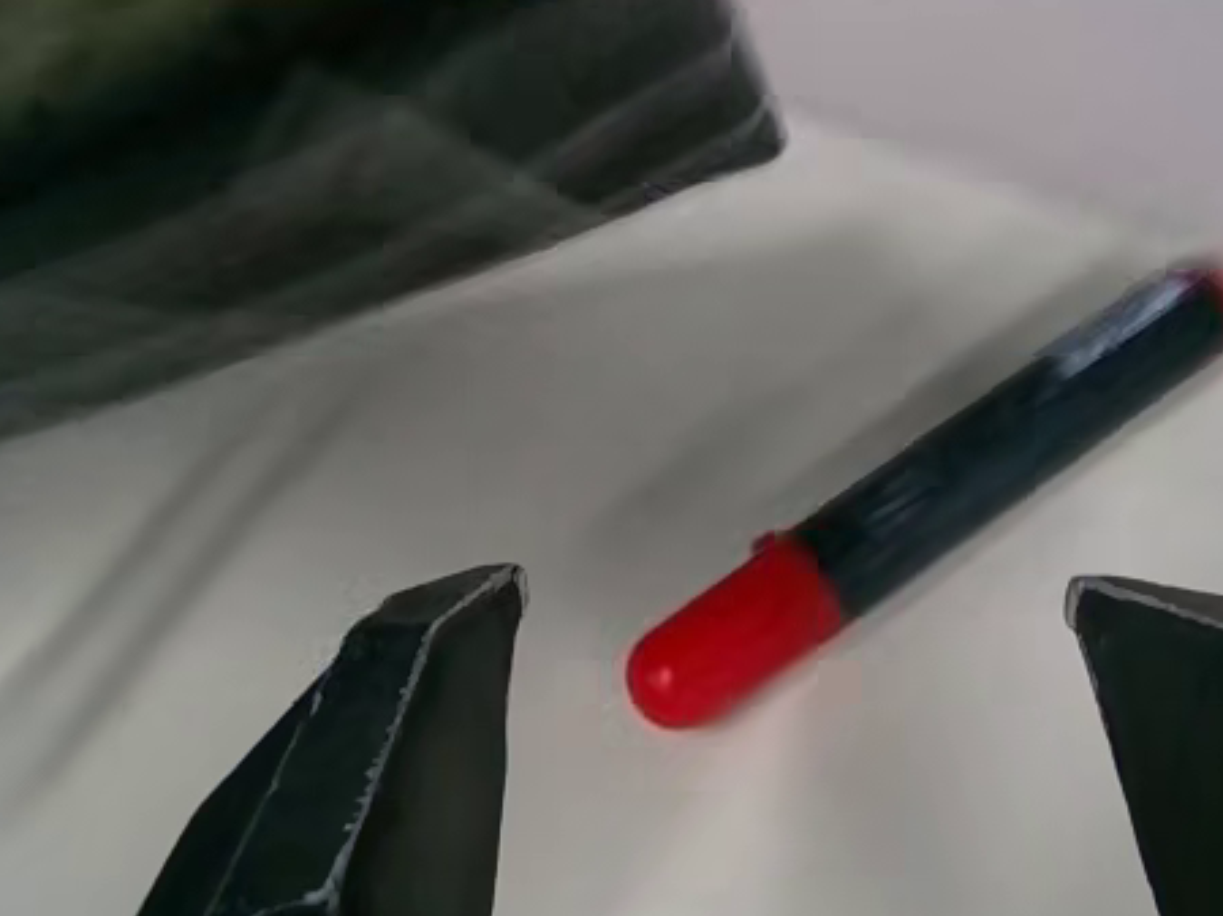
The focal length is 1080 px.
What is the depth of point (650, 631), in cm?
19.3
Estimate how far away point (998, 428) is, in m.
0.210
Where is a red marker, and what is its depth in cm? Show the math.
Position in the image: (819, 574)
Edge pixels: (909, 447), (971, 533)
Apparent size = sqrt((971 - 909)^2 + (533 - 447)^2) = 106 px
Real size: about 2.1 cm
Distance = focal length * real size / apparent size = 1080 * 2.1 / 106 = 21.4 cm
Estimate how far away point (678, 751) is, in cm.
18.2
